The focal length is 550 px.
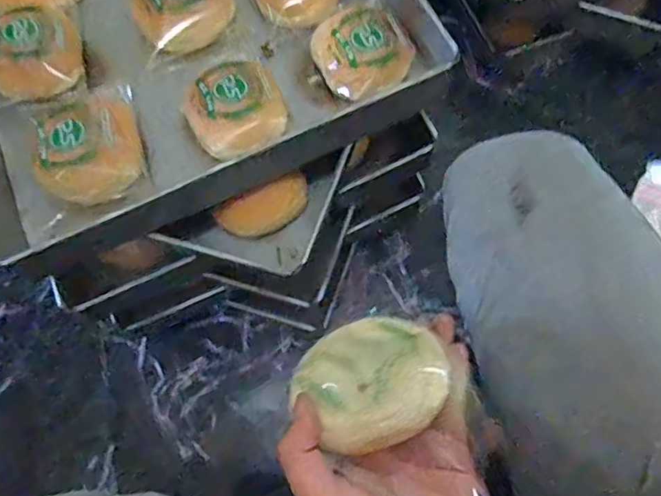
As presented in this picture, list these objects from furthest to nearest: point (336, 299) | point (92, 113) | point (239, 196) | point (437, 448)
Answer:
point (336, 299) > point (239, 196) > point (92, 113) > point (437, 448)

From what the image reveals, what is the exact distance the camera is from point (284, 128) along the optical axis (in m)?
0.497

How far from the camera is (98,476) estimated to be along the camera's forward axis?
0.730m

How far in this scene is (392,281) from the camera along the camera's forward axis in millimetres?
784

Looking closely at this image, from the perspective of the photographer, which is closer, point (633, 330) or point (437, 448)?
point (437, 448)

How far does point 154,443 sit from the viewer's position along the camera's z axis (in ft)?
2.518

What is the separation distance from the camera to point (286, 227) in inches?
21.85

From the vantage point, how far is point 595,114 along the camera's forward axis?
0.872 metres

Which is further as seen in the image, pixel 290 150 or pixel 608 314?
pixel 290 150

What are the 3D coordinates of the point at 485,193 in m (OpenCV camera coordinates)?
(0.122, -0.043, 0.424)

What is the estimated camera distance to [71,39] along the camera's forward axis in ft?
1.777

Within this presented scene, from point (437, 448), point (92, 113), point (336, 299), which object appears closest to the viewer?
point (437, 448)

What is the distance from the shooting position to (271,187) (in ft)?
1.797

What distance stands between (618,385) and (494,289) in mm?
107

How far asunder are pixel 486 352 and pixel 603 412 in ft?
0.294

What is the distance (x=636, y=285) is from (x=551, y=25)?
587 millimetres

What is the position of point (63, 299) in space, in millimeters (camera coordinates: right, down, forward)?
(-260, 50, 553)

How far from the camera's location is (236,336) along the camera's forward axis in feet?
2.581

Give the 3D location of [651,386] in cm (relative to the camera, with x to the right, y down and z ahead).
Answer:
(22.2, 9.6, 37.4)

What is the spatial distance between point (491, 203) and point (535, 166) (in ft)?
0.144

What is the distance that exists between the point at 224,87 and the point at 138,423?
50.5cm

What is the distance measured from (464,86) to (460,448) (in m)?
0.713

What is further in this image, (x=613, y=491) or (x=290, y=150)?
(x=290, y=150)
